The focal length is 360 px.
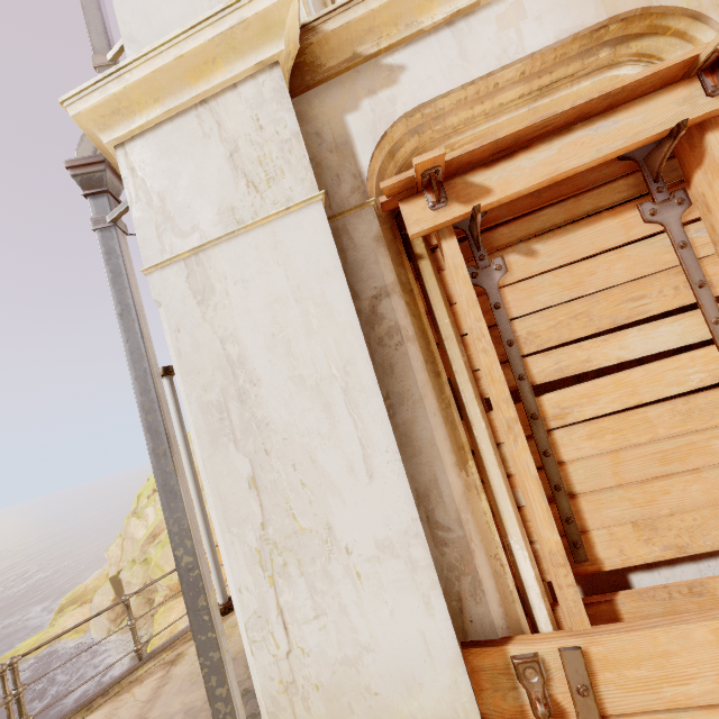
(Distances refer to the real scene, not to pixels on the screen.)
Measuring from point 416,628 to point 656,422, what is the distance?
146 centimetres

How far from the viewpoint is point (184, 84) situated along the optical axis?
178 cm

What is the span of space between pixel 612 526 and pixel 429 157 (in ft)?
6.32

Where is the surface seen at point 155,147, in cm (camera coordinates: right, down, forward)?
(-106, -110, 187)

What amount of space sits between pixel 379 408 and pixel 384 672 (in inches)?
44.1

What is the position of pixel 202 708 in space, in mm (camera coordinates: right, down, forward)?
(-1791, 3987, 4109)

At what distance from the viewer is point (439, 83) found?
1800 mm

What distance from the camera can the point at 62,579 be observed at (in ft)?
157

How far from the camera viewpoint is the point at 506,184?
1665mm

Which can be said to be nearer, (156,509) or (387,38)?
(387,38)

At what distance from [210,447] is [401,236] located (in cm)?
155

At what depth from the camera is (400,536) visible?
60.5 inches

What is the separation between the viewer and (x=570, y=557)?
1.78 metres

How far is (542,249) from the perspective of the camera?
185cm

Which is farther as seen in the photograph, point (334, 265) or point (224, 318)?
point (224, 318)

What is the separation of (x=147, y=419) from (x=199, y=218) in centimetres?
112

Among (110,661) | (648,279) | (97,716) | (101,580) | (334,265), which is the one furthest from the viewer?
(101,580)

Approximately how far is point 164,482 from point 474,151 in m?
2.29

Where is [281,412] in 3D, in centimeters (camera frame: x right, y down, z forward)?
(-36, 25, 167)

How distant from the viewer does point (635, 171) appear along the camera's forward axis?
1.78 meters

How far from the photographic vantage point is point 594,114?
164 centimetres

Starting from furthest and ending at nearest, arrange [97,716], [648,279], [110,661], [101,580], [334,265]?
[101,580] → [110,661] → [97,716] → [648,279] → [334,265]

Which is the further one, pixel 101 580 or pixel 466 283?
pixel 101 580
